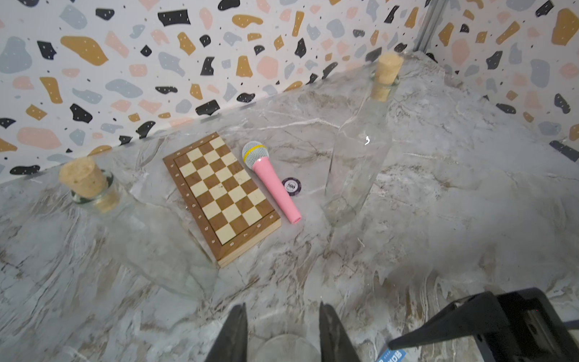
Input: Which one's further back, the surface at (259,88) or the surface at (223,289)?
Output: the surface at (259,88)
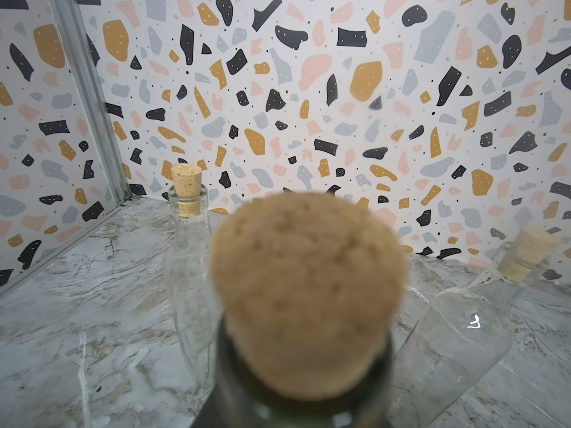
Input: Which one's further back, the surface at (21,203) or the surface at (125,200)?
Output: the surface at (125,200)
